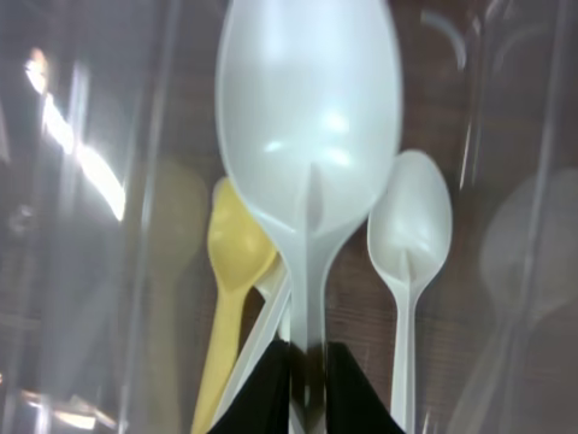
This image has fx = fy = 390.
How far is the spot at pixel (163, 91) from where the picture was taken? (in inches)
8.0 in
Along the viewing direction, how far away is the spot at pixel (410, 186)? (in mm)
166 mm
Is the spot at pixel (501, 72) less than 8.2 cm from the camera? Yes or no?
no
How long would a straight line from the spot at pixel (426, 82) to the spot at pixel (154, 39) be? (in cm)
13.9 cm
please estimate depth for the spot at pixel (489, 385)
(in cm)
18.0 cm
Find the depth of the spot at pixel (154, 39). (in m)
0.203 m
